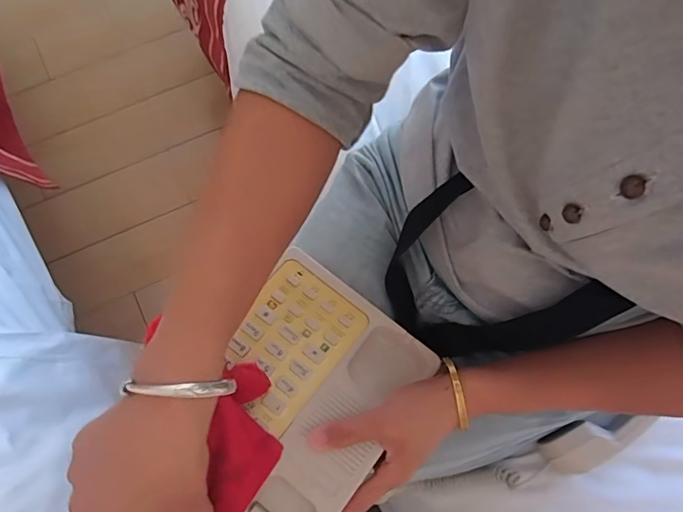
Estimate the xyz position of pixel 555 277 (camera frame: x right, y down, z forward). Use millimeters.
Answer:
(161, 18, 349)

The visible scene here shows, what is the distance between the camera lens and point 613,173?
0.22 m

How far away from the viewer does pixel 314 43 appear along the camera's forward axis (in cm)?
25.7

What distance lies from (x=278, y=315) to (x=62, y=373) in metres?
0.49

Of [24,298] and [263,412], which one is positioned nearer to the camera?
[263,412]

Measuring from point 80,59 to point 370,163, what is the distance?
1221 millimetres

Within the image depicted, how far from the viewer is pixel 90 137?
4.004 feet

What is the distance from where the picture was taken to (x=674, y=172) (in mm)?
208

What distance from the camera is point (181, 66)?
50.36 inches

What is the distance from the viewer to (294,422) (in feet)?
1.10

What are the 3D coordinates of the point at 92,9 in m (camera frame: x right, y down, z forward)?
(-0.726, -0.709, 1.348)

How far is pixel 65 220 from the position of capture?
1.14 m

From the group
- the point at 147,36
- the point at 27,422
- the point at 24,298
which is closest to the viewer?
the point at 27,422

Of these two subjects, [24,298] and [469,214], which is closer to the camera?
[469,214]

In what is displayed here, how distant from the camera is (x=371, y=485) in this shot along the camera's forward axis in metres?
0.33

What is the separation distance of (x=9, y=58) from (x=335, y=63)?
144.7 cm

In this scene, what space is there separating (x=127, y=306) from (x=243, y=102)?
3.176 ft

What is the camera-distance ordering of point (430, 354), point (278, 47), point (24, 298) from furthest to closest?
point (24, 298) > point (430, 354) > point (278, 47)

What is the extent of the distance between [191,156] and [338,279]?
932 mm

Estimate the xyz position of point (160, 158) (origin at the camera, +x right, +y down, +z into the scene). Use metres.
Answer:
(-0.481, -0.255, 1.204)

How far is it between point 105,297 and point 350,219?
0.87m

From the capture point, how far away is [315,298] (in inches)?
15.08

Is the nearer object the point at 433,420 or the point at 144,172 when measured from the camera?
the point at 433,420
